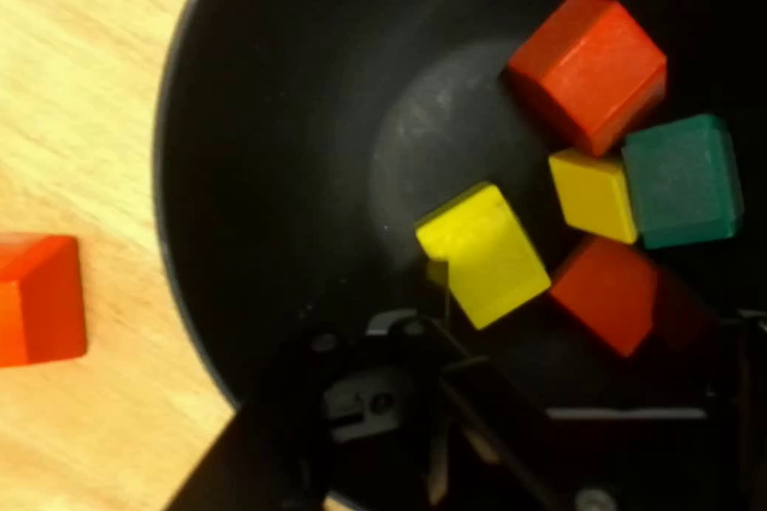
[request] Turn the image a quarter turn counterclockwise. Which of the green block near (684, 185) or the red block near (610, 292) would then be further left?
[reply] the green block
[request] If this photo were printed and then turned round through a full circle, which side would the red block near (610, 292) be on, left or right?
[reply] right
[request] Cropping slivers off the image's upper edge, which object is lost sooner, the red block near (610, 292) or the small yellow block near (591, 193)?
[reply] the small yellow block
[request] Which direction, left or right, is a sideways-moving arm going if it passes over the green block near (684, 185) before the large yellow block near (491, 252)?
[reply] left
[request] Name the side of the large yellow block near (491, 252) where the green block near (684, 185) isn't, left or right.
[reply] left
